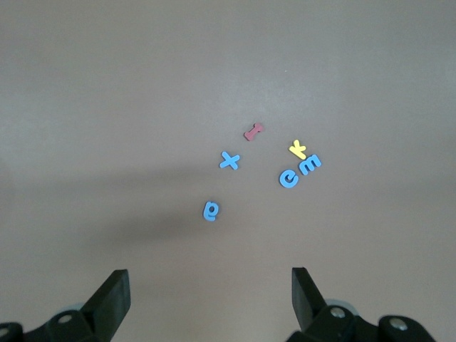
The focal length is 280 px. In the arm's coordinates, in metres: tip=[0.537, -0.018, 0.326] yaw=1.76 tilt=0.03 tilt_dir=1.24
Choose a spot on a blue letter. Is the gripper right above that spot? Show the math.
Blue letter: pixel (288, 178)
Going straight down, the gripper lands at: (217, 181)
Offset right in the image: about 0.128 m
Offset up in the image: about 0.004 m
Image right, in the arm's axes = (cos(yaw), sin(yaw)) = (cos(1.76), sin(1.76)) = (-0.188, 0.982)
Image up, in the arm's axes = (-sin(yaw), cos(yaw)) = (-0.982, -0.188)
Move = offset right * image right + offset up * image up = 0.128 * (-0.188, 0.982) + 0.004 * (-0.982, -0.188) = (-0.028, 0.125) m
New position = tip + move = (0.537, -0.018) + (-0.028, 0.125) = (0.509, 0.107) m
Length of the move = sqrt((-0.028)^2 + 0.125^2) = 0.128 m
Lined up (within 0.02 m)? 0.128 >= 0.02, so no
